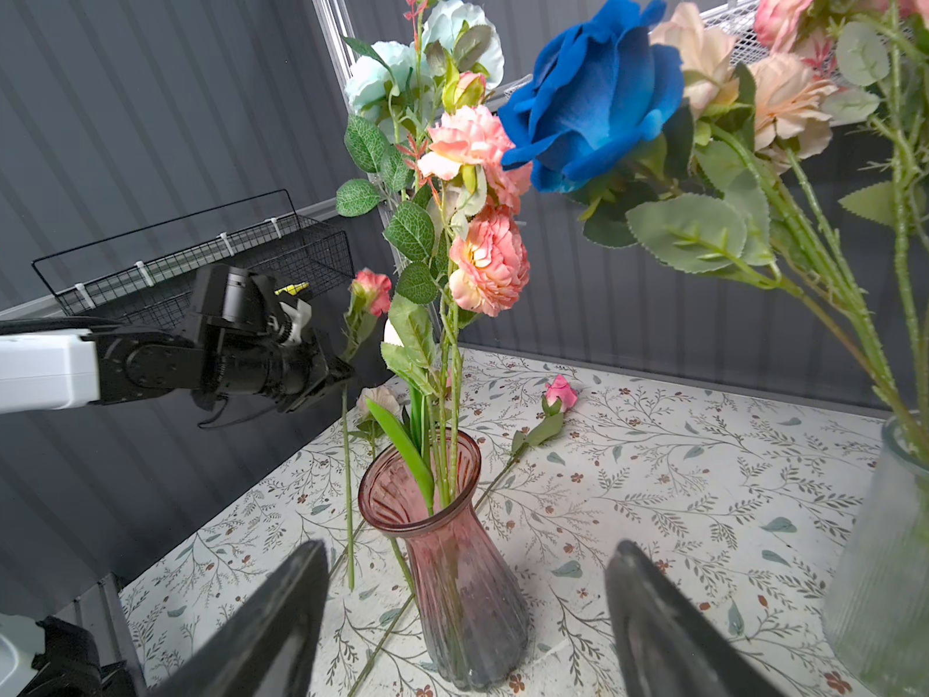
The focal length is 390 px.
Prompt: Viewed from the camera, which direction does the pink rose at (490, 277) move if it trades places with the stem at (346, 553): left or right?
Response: left

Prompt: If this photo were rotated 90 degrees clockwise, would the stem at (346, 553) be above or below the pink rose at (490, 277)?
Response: above

